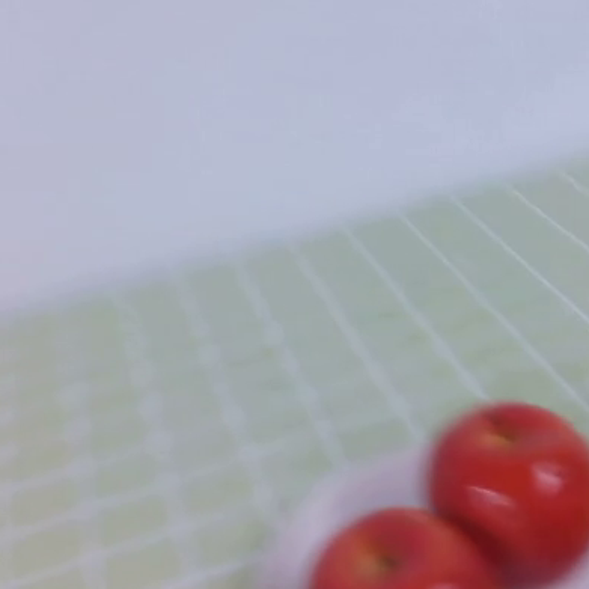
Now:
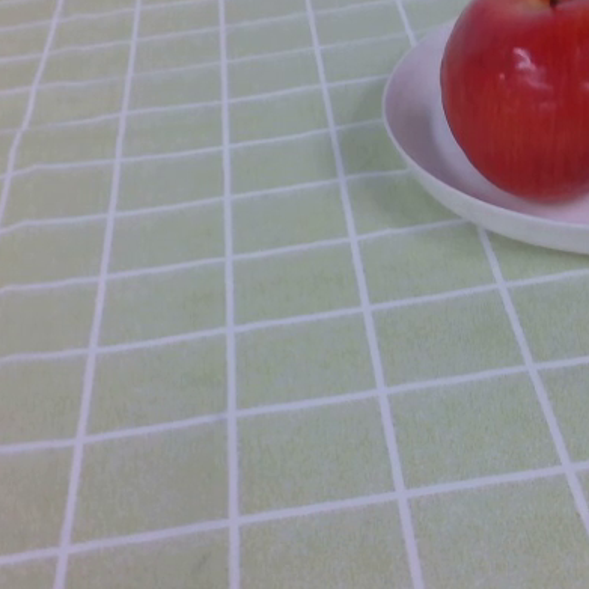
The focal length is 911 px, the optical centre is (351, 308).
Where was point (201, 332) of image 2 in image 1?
out of view
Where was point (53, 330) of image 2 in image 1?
out of view
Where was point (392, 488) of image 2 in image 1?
out of view
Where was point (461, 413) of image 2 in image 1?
out of view
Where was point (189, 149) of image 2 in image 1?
out of view
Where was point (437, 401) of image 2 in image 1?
out of view
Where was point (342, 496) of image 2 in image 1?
out of view
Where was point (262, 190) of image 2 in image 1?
out of view
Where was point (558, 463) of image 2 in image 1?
out of view
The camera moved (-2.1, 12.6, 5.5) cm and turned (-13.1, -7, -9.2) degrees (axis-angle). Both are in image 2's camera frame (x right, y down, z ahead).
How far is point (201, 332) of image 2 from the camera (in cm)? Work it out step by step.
Match in image 1: out of view, so can't triangulate
Depth: about 32.2 cm
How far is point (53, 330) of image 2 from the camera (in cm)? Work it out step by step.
Match in image 1: out of view, so can't triangulate
Depth: about 33.1 cm
